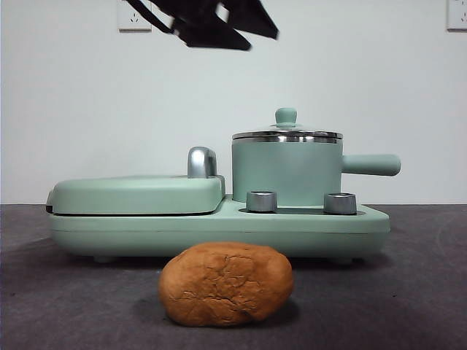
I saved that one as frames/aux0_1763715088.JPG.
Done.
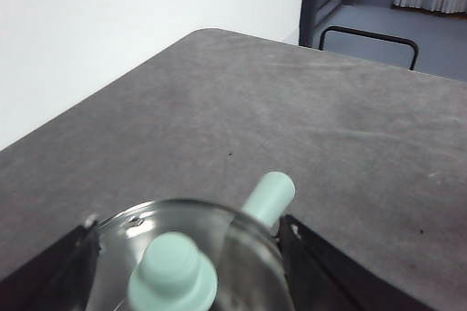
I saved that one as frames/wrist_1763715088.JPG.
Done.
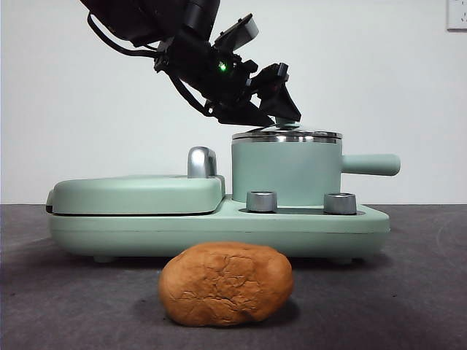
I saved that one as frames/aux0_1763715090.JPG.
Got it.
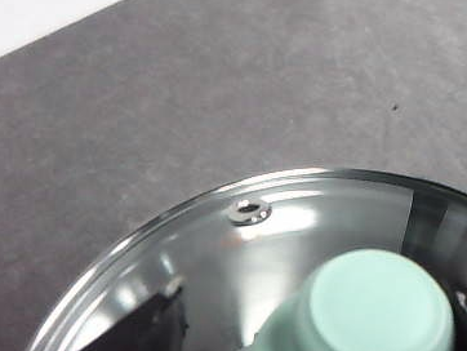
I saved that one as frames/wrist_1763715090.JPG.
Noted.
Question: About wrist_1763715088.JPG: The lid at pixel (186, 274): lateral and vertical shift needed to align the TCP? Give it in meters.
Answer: left 0.002, then down 0.079

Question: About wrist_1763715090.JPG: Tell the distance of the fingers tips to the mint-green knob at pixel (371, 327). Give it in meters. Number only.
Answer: 0.019

